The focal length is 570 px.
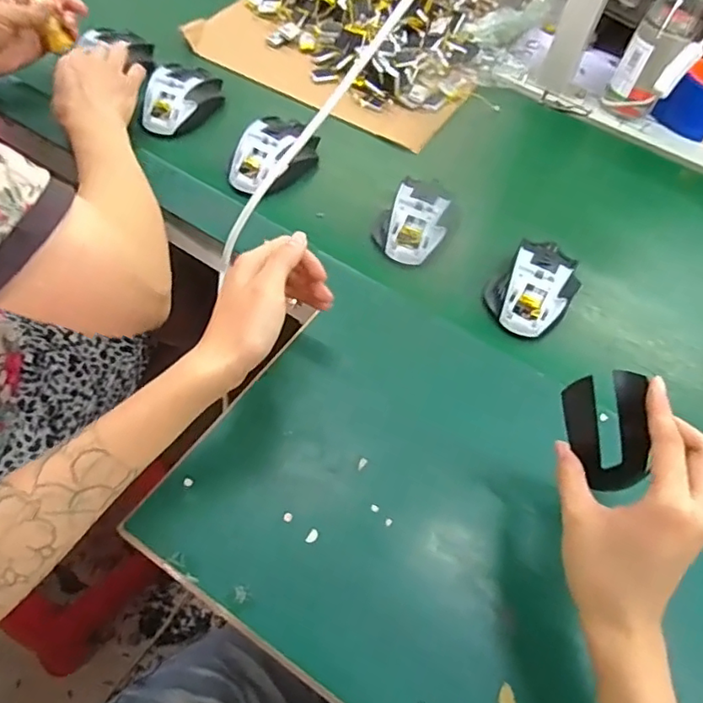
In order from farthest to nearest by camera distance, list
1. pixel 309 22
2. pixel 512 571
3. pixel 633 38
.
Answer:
pixel 309 22 → pixel 633 38 → pixel 512 571

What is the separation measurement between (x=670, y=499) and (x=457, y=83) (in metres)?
0.596

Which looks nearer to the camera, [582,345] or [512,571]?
[512,571]

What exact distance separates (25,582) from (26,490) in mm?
58

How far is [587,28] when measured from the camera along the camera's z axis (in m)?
0.686

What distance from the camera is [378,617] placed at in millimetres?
383

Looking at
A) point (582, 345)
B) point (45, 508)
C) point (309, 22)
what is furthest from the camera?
point (309, 22)

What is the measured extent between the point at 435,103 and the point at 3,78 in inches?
19.87

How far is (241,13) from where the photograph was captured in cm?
78.0

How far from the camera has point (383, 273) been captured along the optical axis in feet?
1.832

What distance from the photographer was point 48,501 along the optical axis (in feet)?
1.137

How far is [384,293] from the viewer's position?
54.1 cm

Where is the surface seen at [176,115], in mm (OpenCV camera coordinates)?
(-194, -262, 630)

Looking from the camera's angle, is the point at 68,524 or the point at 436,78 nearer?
the point at 68,524

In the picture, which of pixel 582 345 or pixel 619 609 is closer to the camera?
pixel 619 609

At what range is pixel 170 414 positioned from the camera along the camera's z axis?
1.208 ft

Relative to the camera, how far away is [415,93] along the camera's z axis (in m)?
0.692

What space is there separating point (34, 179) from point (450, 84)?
53.0 centimetres

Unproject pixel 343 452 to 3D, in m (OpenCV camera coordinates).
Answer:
(-0.006, 0.078, 0.440)

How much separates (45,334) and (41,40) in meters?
0.325

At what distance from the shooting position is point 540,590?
0.407 m

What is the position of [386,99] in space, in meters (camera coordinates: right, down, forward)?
(0.043, -0.308, 0.697)

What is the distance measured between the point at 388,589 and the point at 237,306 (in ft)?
0.717
